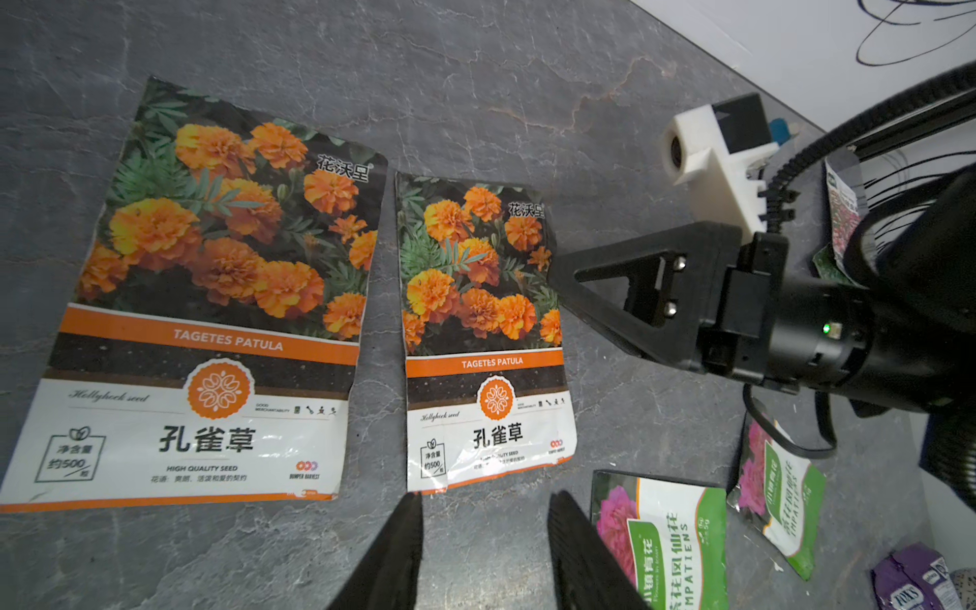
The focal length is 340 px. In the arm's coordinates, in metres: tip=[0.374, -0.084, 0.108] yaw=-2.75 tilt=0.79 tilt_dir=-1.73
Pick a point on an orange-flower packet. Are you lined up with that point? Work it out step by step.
Orange-flower packet: at (191, 405)
Going straight down, the gripper lands at: (396, 441)
Error right in the image ≈ -0.089 m
Error up in the image ≈ 0.021 m
Image right, in the arm's axes = (cos(yaw), sin(yaw)) = (cos(-2.75), sin(-2.75)) = (-0.924, -0.382)
Image up, in the arm's axes = (-sin(yaw), cos(yaw)) = (0.382, -0.924)
Move = error right × image right + error up × image up = -0.089 × (-0.924, -0.382) + 0.021 × (0.382, -0.924) = (0.090, 0.015) m
Target = tip + move = (0.374, -0.084) + (0.090, 0.015) = (0.464, -0.069) m
Distance to move = √(0.090² + 0.015²) = 0.091 m
Lined up (within 0.02 m)? 0.091 ≥ 0.02, so no
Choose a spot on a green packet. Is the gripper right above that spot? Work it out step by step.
Green packet: at (659, 522)
Going straight down, the gripper lands at: (396, 441)
Error right in the image ≈ 0.201 m
Error up in the image ≈ -0.070 m
Image right, in the arm's axes = (cos(yaw), sin(yaw)) = (cos(-2.75), sin(-2.75)) = (-0.924, -0.382)
Image up, in the arm's axes = (-sin(yaw), cos(yaw)) = (0.382, -0.924)
Move = error right × image right + error up × image up = 0.201 × (-0.924, -0.382) + (-0.070) × (0.382, -0.924) = (-0.212, -0.012) m
Target = tip + move = (0.374, -0.084) + (-0.212, -0.012) = (0.162, -0.096) m
Distance to move = √((-0.212)² + (-0.012)²) = 0.212 m
Lined up (within 0.02 m)? 0.212 ≥ 0.02, so no
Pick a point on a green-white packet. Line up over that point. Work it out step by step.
Green-white packet: at (778, 494)
Going straight down, the gripper lands at: (396, 441)
Error right in the image ≈ 0.364 m
Error up in the image ≈ -0.071 m
Image right, in the arm's axes = (cos(yaw), sin(yaw)) = (cos(-2.75), sin(-2.75)) = (-0.924, -0.382)
Image up, in the arm's axes = (-sin(yaw), cos(yaw)) = (0.382, -0.924)
Move = error right × image right + error up × image up = 0.364 × (-0.924, -0.382) + (-0.071) × (0.382, -0.924) = (-0.363, -0.073) m
Target = tip + move = (0.374, -0.084) + (-0.363, -0.073) = (0.011, -0.157) m
Distance to move = √((-0.363)² + (-0.073)²) = 0.370 m
Lined up before the move (within 0.02 m)? 0.370 ≥ 0.02, so no
